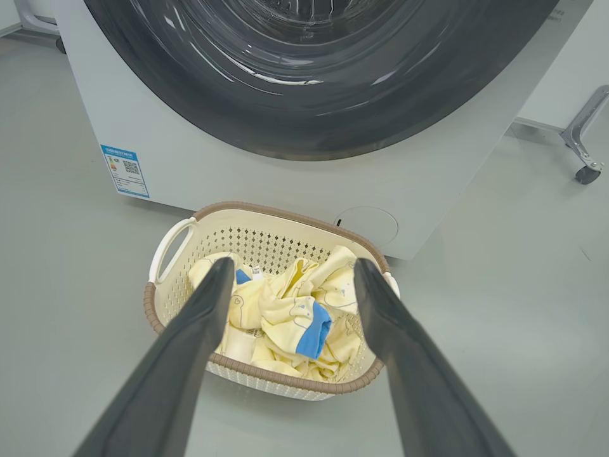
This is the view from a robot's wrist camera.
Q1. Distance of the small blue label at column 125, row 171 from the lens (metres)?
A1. ~0.532 m

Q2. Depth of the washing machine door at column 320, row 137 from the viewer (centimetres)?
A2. ~38.5 cm

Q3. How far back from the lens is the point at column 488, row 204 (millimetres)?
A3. ~802 mm

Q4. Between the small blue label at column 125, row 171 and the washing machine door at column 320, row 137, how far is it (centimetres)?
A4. ~36.4 cm

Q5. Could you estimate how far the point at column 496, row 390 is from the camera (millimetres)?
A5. ~489 mm

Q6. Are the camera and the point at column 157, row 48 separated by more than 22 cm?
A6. Yes

